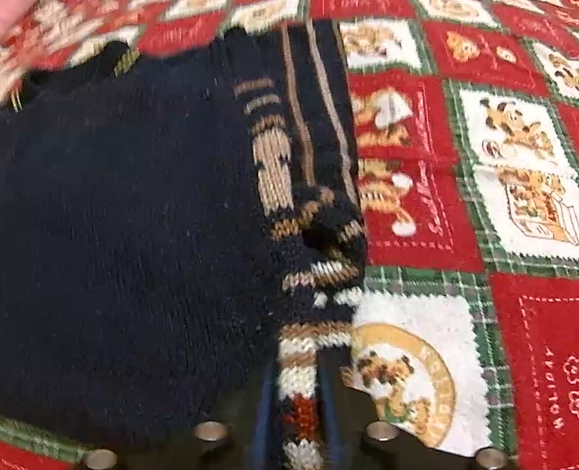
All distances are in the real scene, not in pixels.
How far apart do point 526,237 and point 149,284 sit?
17.6 centimetres

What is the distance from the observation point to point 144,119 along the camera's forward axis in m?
0.20

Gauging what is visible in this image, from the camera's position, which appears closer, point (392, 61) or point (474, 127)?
point (474, 127)

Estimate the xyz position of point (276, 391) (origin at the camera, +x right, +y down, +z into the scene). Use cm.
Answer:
(-0.4, 4.7, 10.1)

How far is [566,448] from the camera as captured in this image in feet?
0.30

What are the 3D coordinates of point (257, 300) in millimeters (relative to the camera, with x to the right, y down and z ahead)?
(-12, 24, 130)

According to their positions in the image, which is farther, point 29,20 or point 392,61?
point 29,20

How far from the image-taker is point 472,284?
0.14 m

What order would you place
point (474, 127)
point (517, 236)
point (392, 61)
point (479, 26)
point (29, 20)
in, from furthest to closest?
point (29, 20), point (479, 26), point (392, 61), point (474, 127), point (517, 236)

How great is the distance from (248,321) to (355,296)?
41mm

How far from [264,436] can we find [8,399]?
14.8 centimetres

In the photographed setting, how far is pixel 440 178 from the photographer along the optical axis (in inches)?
6.89

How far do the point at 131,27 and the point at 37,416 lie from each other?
0.42 m

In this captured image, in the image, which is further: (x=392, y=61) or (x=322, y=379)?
(x=392, y=61)

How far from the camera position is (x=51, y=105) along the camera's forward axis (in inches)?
9.71

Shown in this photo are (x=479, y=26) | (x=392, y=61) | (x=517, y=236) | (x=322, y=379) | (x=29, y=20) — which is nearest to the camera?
(x=322, y=379)

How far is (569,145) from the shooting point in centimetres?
18.3

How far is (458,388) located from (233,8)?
1.335 feet

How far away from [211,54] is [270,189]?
160 mm

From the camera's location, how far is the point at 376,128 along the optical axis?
0.651 feet

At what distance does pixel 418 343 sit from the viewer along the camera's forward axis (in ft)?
0.42

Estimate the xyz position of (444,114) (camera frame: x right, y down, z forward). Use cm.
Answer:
(9.5, -7.7, 20.1)

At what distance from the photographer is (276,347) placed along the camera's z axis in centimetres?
11.5
